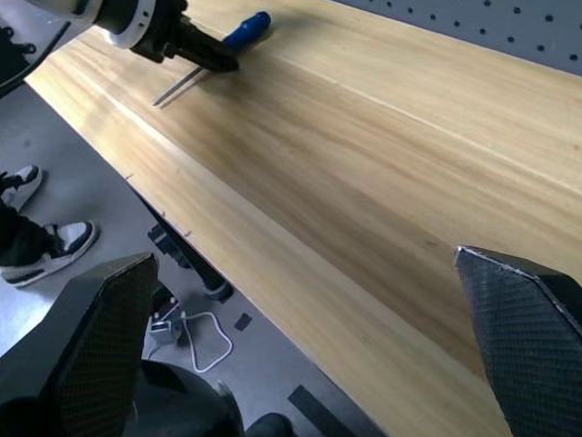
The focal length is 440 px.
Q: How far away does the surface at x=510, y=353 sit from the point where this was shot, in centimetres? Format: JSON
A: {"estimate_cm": 8.2}
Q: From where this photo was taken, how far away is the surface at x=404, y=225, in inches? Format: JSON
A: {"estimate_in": 11.5}
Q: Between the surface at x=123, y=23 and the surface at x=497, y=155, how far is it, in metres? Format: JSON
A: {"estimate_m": 0.317}
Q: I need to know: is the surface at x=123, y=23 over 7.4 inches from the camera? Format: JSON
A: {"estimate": true}
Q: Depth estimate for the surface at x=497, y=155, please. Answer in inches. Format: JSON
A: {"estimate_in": 12.1}
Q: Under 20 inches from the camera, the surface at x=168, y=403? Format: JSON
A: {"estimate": true}
